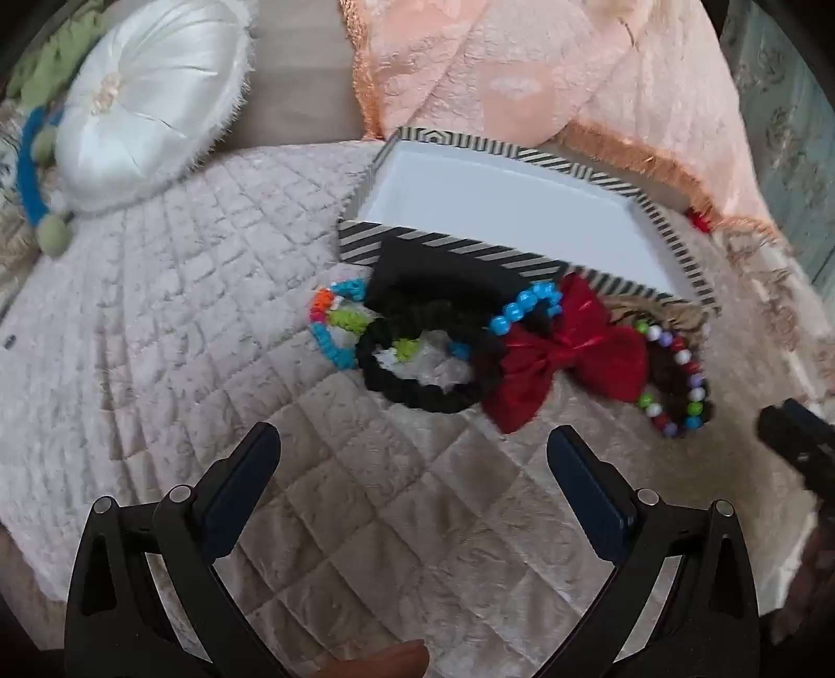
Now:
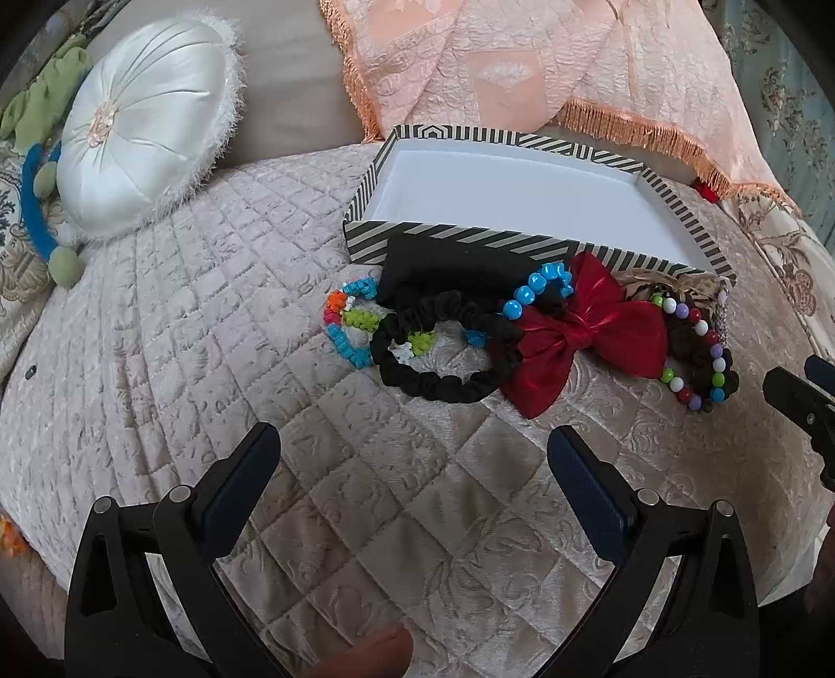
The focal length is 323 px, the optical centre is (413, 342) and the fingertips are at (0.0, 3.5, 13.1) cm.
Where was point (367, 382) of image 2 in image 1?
[349, 385]
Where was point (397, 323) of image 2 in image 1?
[385, 327]
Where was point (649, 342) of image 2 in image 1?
[630, 367]
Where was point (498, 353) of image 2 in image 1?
[482, 367]
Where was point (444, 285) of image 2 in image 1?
[433, 293]
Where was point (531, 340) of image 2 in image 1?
[515, 357]
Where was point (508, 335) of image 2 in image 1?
[493, 349]
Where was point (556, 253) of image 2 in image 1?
[545, 272]
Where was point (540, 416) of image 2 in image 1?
[517, 431]
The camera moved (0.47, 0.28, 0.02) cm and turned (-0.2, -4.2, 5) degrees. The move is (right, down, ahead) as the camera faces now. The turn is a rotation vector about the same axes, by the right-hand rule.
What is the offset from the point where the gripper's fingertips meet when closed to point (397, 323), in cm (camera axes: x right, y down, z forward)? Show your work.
Same point in image 1: (385, 327)
Lens distortion: small
With the camera's turn undone = (385, 327) rotated by (0.2, 4.2, -5) degrees = (407, 327)
Parallax in x = 407 - 397 = 10 px
Pixels from centre = 407 - 413 = -6 px
Depth = (focal length · move right - pixels from centre · move ahead) / parallax = (323 · 0.47 - (-6) · 0.02) / 10 = (151.81 - (-0.12)) / 10 = 151.93 / 10 = 15.2 cm
Right of the camera = (x - centre x) · depth / focal length = (397 - 413) · 15.2 / 323 = -0.8 cm
Down from the camera = (y - centre y) · depth / focal length = (323 - 342) · 15.2 / 323 = -0.9 cm
Offset = (right, down, depth) - fingertips = (-0.8, -0.9, 15.2) - (0.0, 3.5, 13.1) = (-0.8, -4.4, 2.1) cm
Between the fingers? no
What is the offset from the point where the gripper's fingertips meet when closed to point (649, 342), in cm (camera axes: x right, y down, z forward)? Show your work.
Same point in image 1: (630, 367)
Lens distortion: too large to triangulate
Depth ≈ 14.2 cm
Right of the camera ≈ 12.9 cm
Down from the camera ≈ 0.0 cm
Offset = (right, down, depth) - fingertips = (12.9, 0.0, 14.2) - (0.0, 3.5, 13.1) = (12.9, -3.5, 1.1) cm
Between the fingers? no
